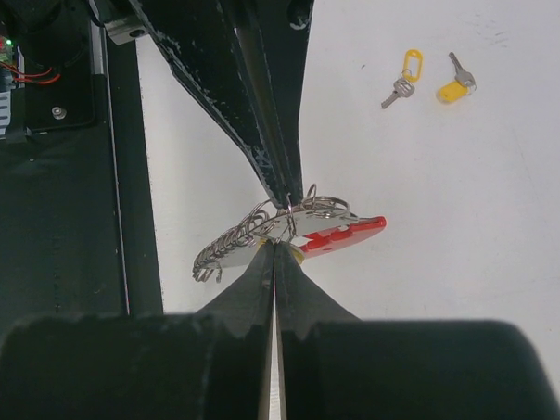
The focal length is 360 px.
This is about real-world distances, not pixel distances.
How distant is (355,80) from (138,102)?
26.0cm

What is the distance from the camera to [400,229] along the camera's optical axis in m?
0.404

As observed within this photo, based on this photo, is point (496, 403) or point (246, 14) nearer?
point (496, 403)

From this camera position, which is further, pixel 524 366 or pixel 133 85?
pixel 133 85

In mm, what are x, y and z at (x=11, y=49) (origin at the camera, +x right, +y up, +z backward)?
(-306, 183, -406)

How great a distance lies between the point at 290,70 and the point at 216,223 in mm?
284

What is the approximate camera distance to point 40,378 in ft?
0.098

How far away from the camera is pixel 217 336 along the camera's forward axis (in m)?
0.036

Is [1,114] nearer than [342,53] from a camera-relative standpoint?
Yes

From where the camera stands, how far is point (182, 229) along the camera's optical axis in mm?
378

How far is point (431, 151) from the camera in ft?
1.422

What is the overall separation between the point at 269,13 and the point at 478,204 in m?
0.403

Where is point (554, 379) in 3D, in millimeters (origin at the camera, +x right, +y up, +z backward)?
(292, -180, -383)

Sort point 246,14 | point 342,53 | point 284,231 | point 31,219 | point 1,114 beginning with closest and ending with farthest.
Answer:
1. point 246,14
2. point 284,231
3. point 31,219
4. point 1,114
5. point 342,53

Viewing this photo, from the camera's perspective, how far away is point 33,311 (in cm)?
33.9

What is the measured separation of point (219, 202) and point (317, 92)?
0.180 m

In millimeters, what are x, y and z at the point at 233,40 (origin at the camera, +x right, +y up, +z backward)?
(-13, 48, -101)

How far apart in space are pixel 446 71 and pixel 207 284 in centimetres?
39.6

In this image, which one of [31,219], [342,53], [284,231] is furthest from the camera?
[342,53]

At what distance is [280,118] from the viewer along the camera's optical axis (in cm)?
12.5

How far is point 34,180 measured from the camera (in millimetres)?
368

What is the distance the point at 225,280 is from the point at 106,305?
0.118m

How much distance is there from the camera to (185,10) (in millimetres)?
91
